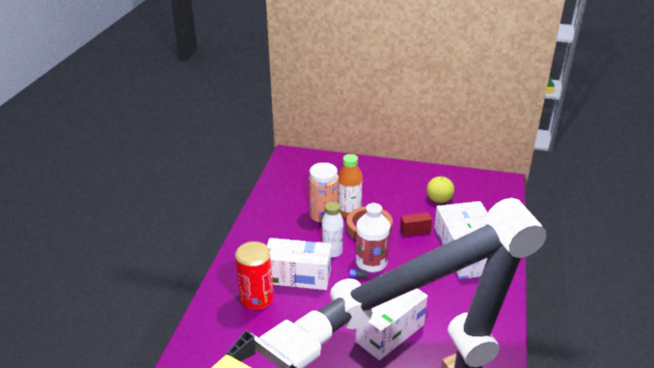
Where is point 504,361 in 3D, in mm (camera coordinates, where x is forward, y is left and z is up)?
(1177, -309, -310)

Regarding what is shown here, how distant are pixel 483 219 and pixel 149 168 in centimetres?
179.6

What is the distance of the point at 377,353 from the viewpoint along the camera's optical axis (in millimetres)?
1172

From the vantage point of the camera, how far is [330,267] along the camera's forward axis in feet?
4.46

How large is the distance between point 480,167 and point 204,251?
44.22 inches

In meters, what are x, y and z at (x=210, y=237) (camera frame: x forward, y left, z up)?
(2.448, 0.433, -0.198)

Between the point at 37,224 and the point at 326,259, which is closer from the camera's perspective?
the point at 326,259

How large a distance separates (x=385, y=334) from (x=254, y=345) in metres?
0.29

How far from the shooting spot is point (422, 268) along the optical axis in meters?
0.93

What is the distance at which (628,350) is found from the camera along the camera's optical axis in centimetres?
202.4

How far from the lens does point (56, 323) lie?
209.7 cm

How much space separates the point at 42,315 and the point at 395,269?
1.57 metres

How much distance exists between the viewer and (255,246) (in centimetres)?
124.0

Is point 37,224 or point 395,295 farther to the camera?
point 37,224

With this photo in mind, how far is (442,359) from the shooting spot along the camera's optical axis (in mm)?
1135

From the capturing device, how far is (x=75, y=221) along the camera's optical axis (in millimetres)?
2523
